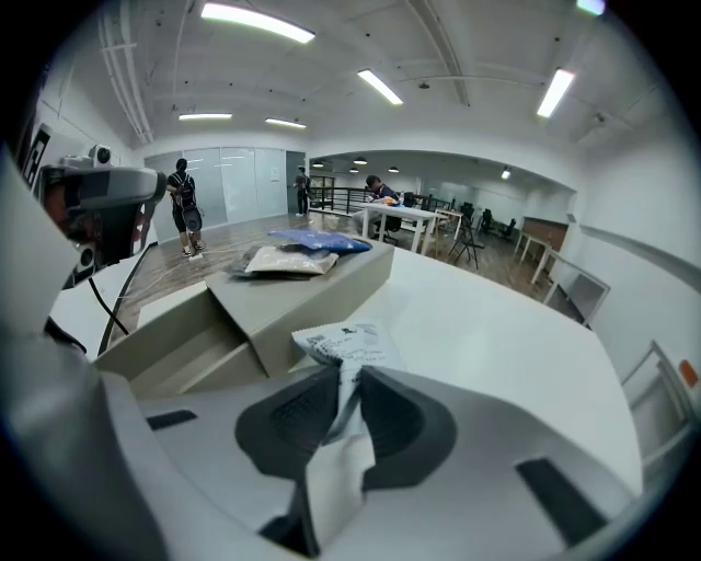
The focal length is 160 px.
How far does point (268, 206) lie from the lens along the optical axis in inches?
189.26

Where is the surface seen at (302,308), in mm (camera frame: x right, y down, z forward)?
(-39, 20, 126)

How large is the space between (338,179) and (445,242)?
4.505 m

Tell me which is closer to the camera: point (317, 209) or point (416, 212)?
point (416, 212)

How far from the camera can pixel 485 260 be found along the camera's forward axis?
9.404ft

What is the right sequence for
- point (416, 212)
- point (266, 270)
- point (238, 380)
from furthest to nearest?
point (416, 212), point (266, 270), point (238, 380)

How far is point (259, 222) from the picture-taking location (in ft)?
13.537

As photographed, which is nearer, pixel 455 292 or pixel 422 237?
pixel 455 292

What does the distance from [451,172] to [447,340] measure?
254.43 inches

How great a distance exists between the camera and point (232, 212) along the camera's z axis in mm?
4043

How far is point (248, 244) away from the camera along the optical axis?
260.4cm

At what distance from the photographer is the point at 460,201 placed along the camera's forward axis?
468.4 cm

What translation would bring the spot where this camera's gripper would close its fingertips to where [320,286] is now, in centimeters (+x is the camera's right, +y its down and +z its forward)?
(-2.1, -5.0, 3.6)

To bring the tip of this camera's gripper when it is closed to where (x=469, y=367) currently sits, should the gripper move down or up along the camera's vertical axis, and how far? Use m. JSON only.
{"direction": "down", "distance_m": 0.037}

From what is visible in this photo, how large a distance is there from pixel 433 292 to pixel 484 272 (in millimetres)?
2948

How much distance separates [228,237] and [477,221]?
23.950ft

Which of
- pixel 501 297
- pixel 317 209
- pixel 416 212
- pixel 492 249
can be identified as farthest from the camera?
pixel 317 209

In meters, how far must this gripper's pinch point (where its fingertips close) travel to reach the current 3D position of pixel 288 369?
0.065

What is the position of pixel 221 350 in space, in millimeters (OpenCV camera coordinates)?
(-133, 68, 136)

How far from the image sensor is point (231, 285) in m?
0.135

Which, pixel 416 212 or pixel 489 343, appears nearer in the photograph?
pixel 489 343

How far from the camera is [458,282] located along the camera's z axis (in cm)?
31.4

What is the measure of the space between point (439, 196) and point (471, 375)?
616.5 cm

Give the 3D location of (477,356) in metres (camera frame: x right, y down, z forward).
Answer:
(0.144, 0.085, 0.156)

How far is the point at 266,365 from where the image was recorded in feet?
0.362

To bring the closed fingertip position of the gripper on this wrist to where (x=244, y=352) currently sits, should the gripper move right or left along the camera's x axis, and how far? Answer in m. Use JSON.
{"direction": "left", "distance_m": 0.065}

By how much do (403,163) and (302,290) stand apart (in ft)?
20.956
